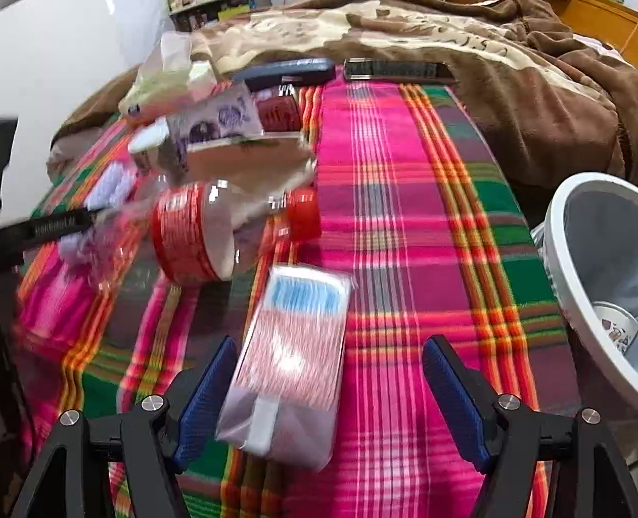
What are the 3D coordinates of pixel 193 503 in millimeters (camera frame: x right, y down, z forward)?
(-61, 117, 107)

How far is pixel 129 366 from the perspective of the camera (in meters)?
0.158

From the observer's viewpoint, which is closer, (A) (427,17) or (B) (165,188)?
(B) (165,188)

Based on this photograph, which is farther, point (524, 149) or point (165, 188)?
point (524, 149)

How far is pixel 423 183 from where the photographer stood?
22.5 cm

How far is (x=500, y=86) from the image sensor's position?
49.3 cm

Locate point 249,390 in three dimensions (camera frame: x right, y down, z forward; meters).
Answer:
(-0.024, 0.046, 0.101)

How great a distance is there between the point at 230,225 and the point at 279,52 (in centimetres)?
55.1

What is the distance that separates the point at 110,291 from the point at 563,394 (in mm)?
304

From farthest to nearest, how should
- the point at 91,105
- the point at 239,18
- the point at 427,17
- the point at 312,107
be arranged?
the point at 239,18 > the point at 427,17 > the point at 91,105 > the point at 312,107

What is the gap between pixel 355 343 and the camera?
15.4cm

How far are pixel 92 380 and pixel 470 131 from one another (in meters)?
0.382

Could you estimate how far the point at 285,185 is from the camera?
0.218m

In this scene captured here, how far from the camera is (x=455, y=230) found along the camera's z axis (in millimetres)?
193

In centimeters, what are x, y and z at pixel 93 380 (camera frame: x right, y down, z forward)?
(-14.4, 7.7, 15.0)

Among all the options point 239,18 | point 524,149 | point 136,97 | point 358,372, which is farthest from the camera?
point 239,18

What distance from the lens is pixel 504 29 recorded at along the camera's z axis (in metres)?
0.860

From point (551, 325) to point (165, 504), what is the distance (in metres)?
0.193

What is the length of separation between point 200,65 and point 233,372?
461 mm

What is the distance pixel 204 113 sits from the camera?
0.213 metres

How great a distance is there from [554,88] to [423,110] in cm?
50.3

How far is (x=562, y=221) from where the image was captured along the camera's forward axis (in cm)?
17.7

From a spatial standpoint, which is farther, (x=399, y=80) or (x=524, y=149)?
(x=524, y=149)
